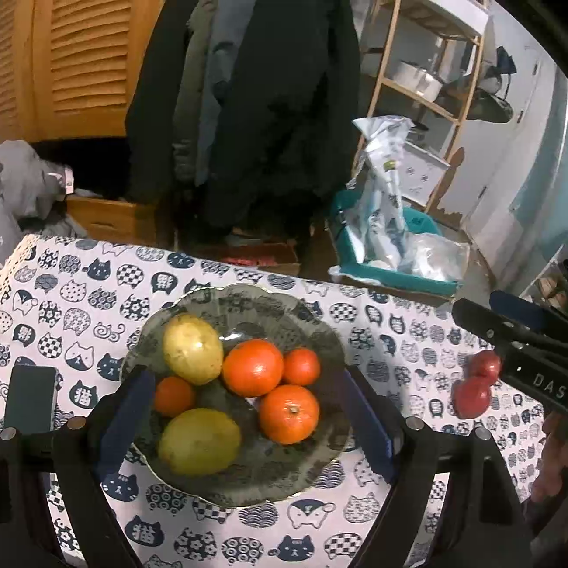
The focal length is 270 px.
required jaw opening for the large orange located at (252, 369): 6 centimeters
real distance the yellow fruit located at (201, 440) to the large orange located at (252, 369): 9 centimeters
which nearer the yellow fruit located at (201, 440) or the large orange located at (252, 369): the yellow fruit
